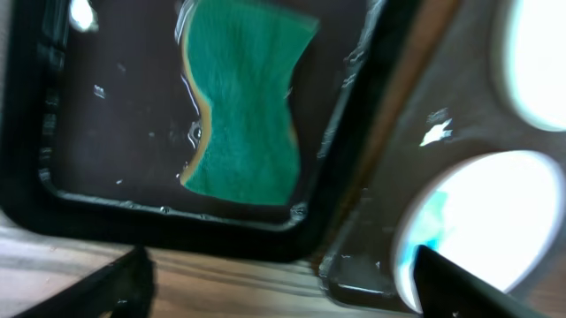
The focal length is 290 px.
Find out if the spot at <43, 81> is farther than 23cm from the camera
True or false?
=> false
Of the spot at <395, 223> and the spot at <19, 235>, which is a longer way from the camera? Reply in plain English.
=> Probably the spot at <395, 223>.
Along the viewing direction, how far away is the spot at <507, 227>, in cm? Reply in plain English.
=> 30.3cm or so.
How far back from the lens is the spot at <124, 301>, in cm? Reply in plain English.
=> It's about 8.0cm away.
